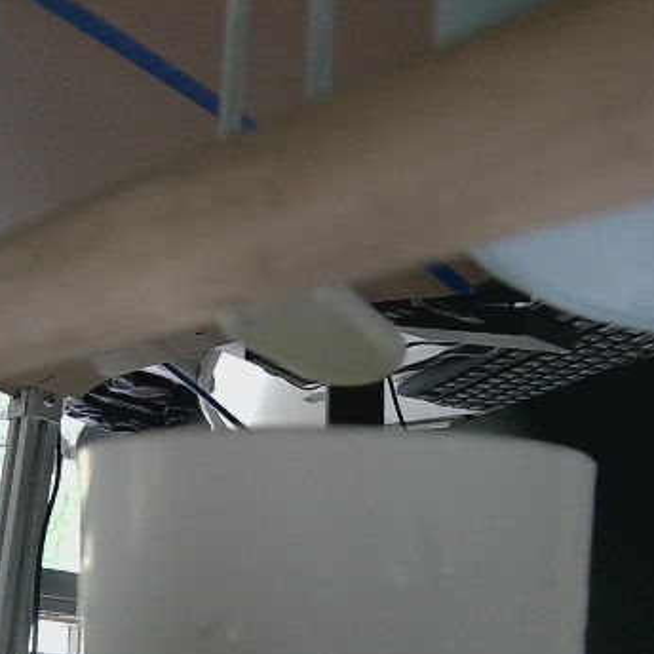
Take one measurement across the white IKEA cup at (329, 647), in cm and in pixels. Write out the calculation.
Physical size ≈ 5.7 cm
Endpoints: (88, 647), (582, 647)
Size in the image = 582 - 88 = 494 px
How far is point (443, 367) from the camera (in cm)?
84.8
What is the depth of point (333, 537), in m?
0.085
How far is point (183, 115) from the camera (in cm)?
34.2
